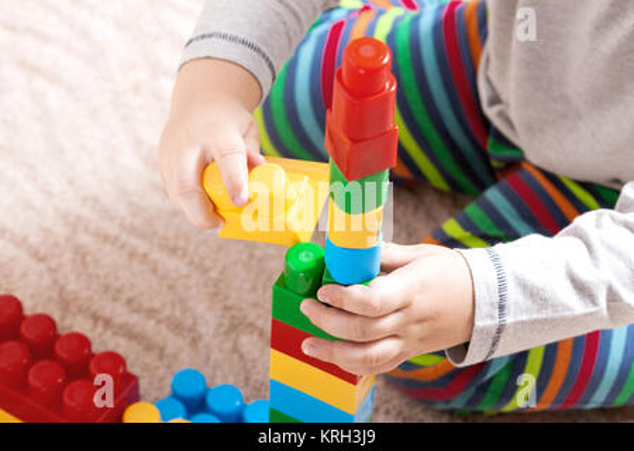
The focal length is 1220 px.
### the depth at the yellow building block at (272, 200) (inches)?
28.6

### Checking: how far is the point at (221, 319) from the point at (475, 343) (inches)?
11.0

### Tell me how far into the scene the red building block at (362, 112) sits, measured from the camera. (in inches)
23.8

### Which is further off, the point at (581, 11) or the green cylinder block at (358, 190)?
point at (581, 11)

